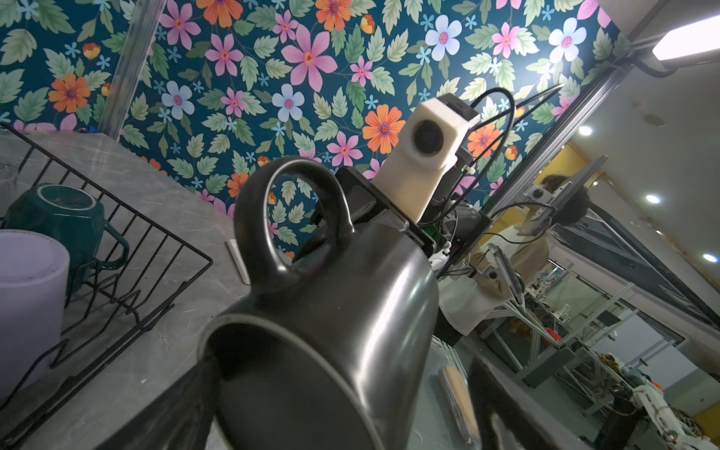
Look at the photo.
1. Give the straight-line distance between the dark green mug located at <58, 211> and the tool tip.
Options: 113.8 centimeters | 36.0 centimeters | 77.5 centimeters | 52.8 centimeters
36.0 centimeters
